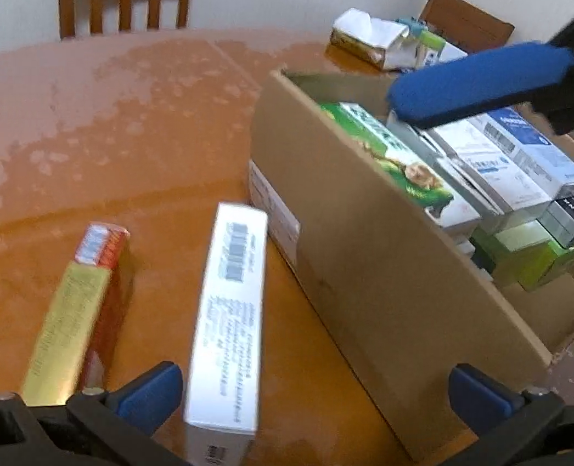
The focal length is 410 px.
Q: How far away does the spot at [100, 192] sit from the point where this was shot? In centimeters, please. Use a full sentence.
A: Measured from the camera, the spot at [100, 192] is 28.2 cm away.
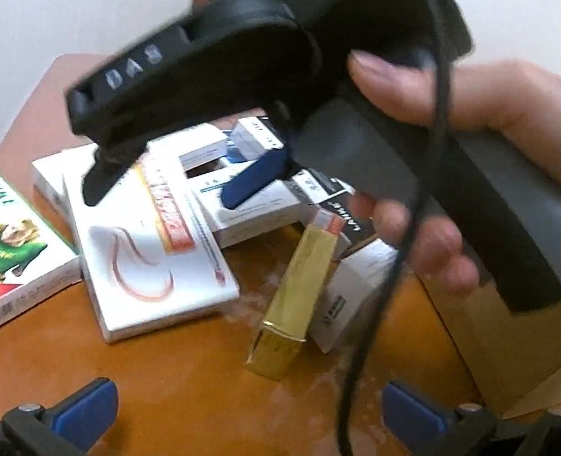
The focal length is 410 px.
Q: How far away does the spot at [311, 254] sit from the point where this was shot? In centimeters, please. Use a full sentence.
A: Measured from the camera, the spot at [311, 254] is 26.2 cm away.
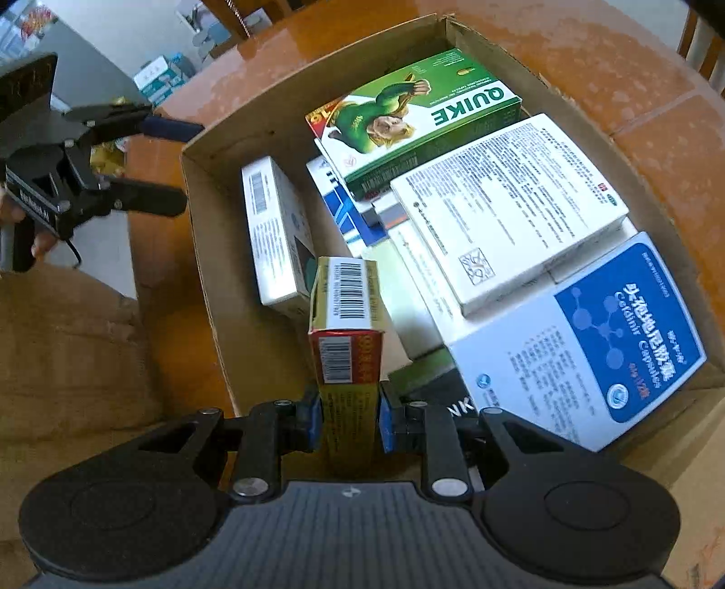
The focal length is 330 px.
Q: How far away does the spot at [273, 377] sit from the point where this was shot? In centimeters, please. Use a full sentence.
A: Measured from the camera, the spot at [273, 377] is 18.5 cm away.
